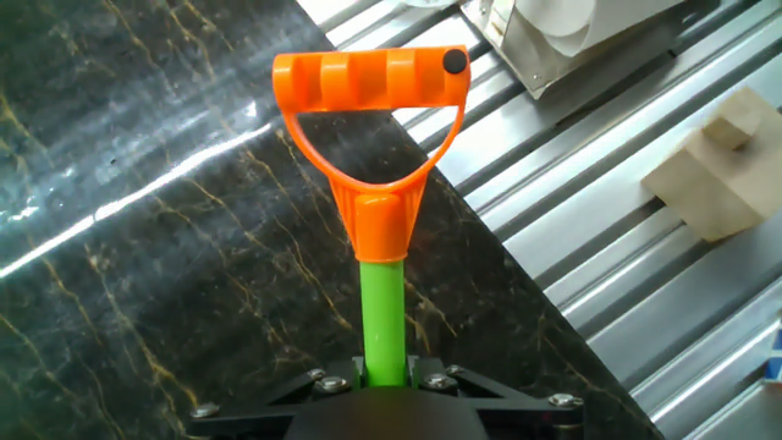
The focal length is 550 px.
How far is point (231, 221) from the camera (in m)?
0.369
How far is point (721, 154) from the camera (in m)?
0.314
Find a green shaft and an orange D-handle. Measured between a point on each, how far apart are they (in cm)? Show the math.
Green shaft: at (384, 355), depth ≈ 15.2 cm
Orange D-handle: at (389, 78), depth ≈ 14.1 cm
Offset across the image ≈ 7.3 cm
Depth offset = 15.2 − 14.1 = 1.1 cm
Total distance = √(offset across the image² + depth offset²) = √(7.3² + 1.1²) = 7.4 cm
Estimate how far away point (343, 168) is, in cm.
37.8
